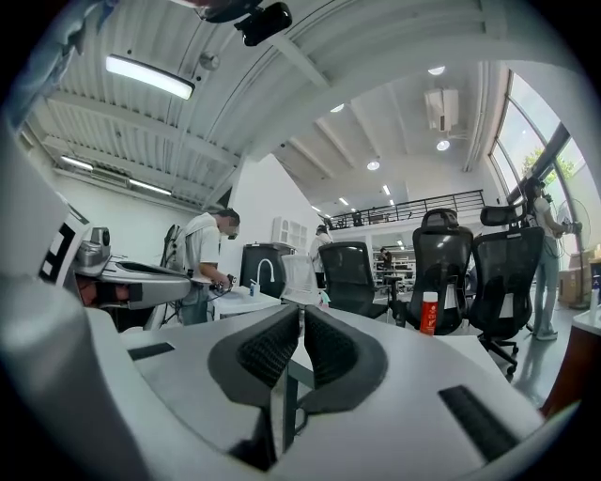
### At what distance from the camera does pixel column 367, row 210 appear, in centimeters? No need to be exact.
581

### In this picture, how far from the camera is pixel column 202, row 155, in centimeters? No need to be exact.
217

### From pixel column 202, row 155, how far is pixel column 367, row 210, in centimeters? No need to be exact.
600

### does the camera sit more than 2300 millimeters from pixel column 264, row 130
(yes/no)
No

